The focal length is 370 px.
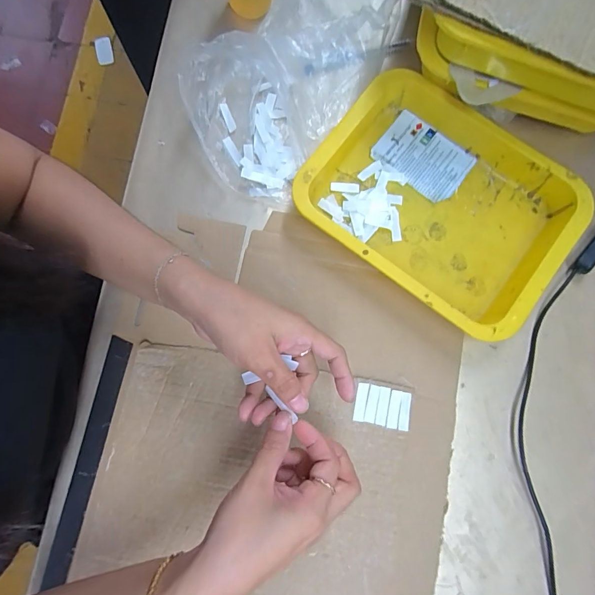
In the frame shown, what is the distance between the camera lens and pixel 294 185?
1.218ft

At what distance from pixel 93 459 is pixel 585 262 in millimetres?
526

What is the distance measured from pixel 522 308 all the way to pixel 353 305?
0.157 meters

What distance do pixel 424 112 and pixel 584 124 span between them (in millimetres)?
165

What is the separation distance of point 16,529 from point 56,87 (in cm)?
148.8

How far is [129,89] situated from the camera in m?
1.210

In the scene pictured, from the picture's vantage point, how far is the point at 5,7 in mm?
1332

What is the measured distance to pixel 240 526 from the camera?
235mm

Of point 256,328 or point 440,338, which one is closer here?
point 256,328

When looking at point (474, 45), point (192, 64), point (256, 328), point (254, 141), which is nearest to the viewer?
point (256, 328)

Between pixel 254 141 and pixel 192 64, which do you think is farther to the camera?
pixel 254 141

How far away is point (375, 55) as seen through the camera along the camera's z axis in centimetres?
43.6

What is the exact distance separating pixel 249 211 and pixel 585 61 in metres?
0.322

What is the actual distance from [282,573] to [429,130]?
0.475 meters

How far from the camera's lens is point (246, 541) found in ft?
0.759

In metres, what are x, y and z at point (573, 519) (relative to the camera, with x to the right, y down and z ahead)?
(0.258, 0.207, 0.351)

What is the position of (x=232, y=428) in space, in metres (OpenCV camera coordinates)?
(-0.064, 0.127, 0.363)

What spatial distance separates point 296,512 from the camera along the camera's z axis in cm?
24.3

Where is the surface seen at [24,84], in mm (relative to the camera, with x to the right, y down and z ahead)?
(-913, -712, 1245)

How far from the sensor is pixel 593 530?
349 mm

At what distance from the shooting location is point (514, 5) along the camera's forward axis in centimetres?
31.6

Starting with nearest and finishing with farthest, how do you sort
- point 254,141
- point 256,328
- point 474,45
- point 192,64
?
point 256,328
point 474,45
point 192,64
point 254,141

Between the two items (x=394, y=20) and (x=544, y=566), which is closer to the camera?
(x=544, y=566)
